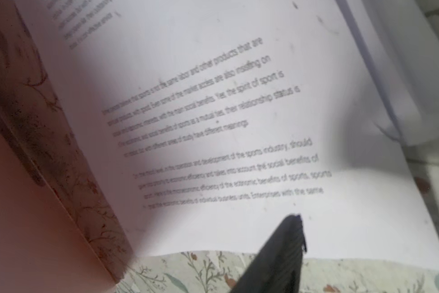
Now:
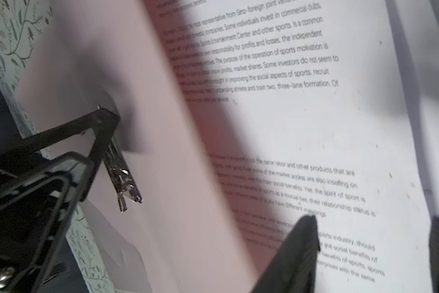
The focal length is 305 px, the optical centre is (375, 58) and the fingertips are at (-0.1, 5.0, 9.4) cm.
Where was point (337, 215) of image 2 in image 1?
[260, 114]
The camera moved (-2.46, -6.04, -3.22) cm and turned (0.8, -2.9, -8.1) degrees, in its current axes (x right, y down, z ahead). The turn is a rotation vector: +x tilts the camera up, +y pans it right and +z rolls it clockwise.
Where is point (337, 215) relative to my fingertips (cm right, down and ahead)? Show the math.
Match in image 1: (260, 114)
Lens distortion: small
Corrected for the turn = (260, 114) rotated by (-0.8, 2.9, 8.1) degrees = (270, 102)
Disparity in y = 102 - 215 = -113 px
Pixels from centre = 102 - 58 = 44 px
Depth = (focal length · move down - pixels from centre · move ahead) / disparity = (305 · (-6.04) - 44 · (-3.22)) / (-113) = (-1842.2 - (-141.68)) / (-113) = -1700.52 / (-113) = 15.0 cm
Right of the camera ≈ -1.8 cm
Down from the camera ≈ 7.2 cm
From the fingertips = (right, down, depth) - fingertips = (-1.8, 7.2, 15.0) - (-0.1, 5.0, 9.4) = (-1.7, 2.2, 5.6) cm
Between the fingers? no
